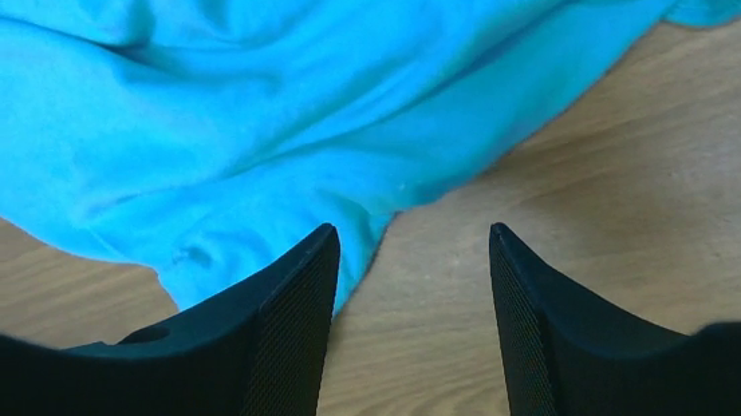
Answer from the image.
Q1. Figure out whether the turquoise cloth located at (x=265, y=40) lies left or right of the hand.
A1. left

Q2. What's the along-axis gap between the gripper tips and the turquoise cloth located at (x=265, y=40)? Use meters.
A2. 0.079

